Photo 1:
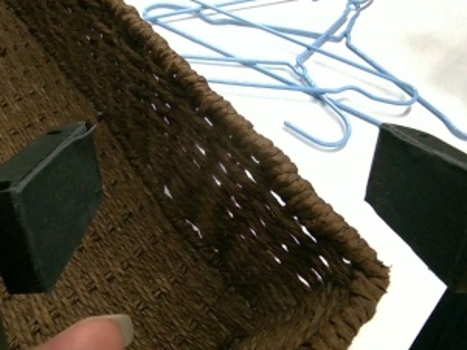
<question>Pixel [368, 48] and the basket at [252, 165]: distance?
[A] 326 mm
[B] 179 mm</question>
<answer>A</answer>
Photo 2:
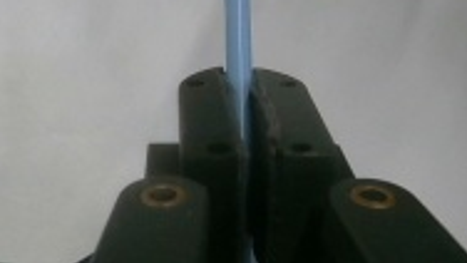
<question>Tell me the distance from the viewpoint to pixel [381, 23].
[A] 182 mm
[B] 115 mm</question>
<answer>A</answer>
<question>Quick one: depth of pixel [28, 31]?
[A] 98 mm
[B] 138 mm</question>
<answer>B</answer>
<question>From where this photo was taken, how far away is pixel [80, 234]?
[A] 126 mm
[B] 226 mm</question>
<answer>A</answer>
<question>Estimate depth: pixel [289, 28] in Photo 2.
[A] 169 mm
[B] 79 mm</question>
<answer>A</answer>
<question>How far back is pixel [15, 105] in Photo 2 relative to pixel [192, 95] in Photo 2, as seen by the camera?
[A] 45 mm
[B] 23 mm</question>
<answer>B</answer>
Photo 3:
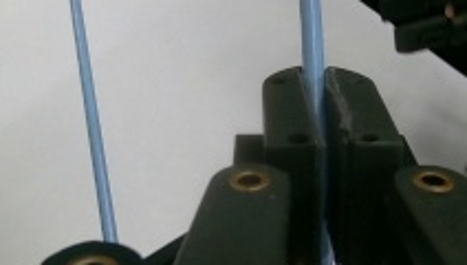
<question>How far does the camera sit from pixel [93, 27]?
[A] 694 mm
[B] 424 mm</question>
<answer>B</answer>
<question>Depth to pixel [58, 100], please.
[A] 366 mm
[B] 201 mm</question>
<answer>A</answer>
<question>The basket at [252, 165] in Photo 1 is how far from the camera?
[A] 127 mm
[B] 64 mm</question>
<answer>A</answer>
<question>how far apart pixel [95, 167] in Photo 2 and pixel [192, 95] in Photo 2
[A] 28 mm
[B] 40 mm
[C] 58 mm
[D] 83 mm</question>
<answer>B</answer>
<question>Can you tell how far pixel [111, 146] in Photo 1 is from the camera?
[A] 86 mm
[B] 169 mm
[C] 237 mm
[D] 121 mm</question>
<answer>C</answer>
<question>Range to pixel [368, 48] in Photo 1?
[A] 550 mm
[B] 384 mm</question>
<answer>B</answer>
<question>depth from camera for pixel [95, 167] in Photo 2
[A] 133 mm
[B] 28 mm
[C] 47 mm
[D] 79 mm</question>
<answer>A</answer>
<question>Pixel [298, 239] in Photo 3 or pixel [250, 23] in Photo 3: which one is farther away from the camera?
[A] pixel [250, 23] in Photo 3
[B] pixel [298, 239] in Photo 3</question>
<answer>A</answer>
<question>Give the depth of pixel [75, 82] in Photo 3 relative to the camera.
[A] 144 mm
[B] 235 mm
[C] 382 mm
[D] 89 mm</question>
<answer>C</answer>
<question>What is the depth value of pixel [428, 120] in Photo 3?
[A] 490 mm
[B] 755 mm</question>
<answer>A</answer>
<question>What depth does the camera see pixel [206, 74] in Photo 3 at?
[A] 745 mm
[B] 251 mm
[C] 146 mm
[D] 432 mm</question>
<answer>D</answer>
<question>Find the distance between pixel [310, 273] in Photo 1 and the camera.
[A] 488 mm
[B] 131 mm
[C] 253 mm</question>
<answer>B</answer>
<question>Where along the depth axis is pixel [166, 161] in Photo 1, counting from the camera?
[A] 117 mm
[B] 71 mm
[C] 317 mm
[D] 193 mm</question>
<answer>D</answer>
